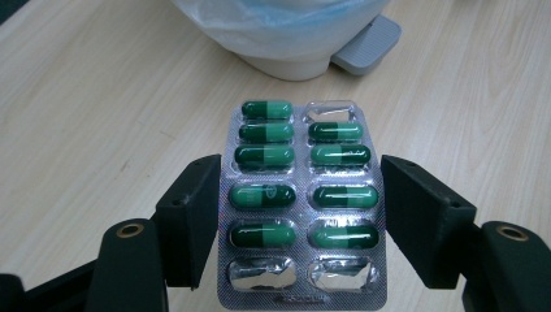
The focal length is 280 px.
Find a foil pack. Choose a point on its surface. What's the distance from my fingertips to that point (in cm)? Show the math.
Where the fingertips would meet: pixel (299, 174), depth ≈ 11.4 cm
Foil pack: pixel (302, 200), depth ≈ 8.4 cm
Forward = object depth - fingertip depth = 8.4 - 11.4 = -3.0 cm
Right of the fingertips ≈ -0.2 cm
Down from the fingertips ≈ 0.6 cm
Straight-line distance = √(forward² + right² + down²) = √((-3.0)² + (-0.2)² + 0.6²) = 3.1 cm
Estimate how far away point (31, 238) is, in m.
0.234
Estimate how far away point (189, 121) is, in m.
0.269
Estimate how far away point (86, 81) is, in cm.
29.6
